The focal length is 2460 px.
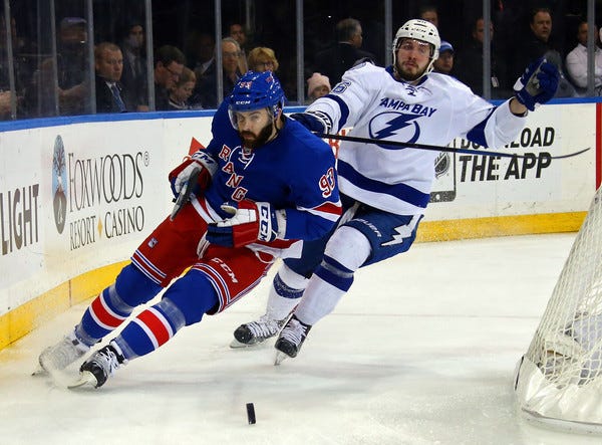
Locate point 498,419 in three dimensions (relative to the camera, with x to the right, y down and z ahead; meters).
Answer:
(0.53, 0.53, 6.58)

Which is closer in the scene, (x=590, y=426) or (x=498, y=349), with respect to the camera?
(x=590, y=426)

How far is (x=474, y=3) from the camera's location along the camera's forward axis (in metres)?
15.2

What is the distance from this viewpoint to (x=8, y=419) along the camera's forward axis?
21.6 feet

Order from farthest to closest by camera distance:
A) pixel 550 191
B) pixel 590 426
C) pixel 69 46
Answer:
1. pixel 550 191
2. pixel 69 46
3. pixel 590 426

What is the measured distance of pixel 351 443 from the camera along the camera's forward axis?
6121mm

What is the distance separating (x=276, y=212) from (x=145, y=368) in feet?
3.69

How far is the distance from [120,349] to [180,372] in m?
0.97

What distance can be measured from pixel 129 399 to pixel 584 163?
8.56m

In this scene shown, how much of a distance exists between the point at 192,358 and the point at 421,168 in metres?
1.01

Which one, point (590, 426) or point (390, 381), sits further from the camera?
point (390, 381)

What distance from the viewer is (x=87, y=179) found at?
10.3m

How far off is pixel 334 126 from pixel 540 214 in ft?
24.0

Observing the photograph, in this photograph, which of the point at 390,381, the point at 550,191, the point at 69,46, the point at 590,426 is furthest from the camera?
the point at 550,191

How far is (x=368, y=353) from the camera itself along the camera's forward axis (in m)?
8.52

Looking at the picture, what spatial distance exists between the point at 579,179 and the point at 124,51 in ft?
13.7

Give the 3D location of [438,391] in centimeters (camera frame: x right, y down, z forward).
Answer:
(41, 50, 731)

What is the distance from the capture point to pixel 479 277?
38.9ft

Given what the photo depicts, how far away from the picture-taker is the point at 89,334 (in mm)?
7383

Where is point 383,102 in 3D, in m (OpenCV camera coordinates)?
(0.28, -0.40, 8.34)

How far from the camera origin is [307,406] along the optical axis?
6945mm

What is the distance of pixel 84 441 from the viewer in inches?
242

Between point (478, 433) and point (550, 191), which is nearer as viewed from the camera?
point (478, 433)
